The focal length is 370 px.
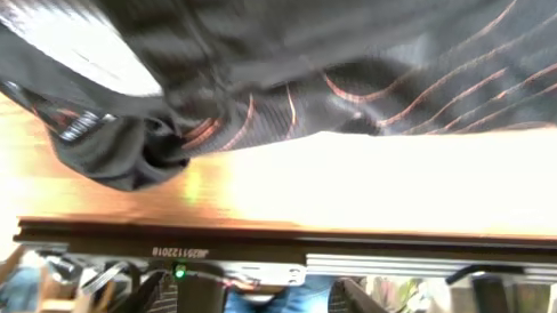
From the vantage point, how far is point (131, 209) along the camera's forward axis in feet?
0.915

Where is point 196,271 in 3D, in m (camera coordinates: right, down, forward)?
(-0.065, 0.091, 0.289)

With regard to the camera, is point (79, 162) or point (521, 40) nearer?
point (521, 40)

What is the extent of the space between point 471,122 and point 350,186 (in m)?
0.090

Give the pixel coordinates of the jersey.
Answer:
[345, 45]

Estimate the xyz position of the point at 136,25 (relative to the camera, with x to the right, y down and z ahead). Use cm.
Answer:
(-3.9, -3.6, 10.0)

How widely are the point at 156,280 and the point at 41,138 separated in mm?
155

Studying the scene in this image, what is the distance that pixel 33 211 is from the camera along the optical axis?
292mm

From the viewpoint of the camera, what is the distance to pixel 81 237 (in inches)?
11.46

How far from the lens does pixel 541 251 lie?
0.302m

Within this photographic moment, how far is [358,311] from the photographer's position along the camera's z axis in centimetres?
7.2

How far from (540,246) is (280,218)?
0.213 meters

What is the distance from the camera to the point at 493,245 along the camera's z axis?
30.7 cm

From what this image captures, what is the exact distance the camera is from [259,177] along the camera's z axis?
0.225 metres

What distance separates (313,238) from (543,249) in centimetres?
18.1

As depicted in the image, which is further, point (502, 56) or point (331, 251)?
point (331, 251)

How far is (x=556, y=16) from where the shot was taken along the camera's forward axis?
11.7cm

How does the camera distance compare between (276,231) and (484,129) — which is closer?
(484,129)
